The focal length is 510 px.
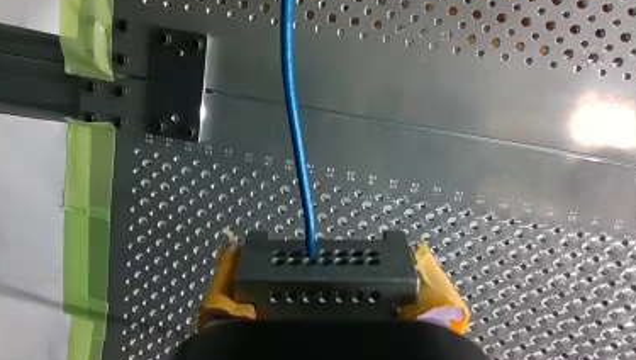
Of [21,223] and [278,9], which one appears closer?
[278,9]

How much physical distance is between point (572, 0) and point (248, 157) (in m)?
0.306

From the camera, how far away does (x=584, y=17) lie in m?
0.420

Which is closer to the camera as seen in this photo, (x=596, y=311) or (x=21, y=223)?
(x=596, y=311)

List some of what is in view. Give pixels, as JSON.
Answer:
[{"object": "cable", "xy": [295, 128]}]

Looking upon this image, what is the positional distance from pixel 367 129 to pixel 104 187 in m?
0.270

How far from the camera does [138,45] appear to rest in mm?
477

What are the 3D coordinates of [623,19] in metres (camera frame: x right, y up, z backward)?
(0.246, 0.129, -0.416)

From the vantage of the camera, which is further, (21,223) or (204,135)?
(21,223)

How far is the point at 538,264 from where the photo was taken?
0.470m

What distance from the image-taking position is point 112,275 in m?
0.537

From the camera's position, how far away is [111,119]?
49.8cm

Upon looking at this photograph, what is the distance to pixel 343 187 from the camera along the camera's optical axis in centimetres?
48.0

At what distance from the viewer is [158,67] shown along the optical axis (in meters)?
0.475

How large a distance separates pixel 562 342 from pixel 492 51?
0.915 feet

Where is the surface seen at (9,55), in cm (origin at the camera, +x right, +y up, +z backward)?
(-30.4, 12.3, -50.8)

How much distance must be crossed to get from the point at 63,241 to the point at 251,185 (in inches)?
8.53

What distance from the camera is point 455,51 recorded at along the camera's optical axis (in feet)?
1.459
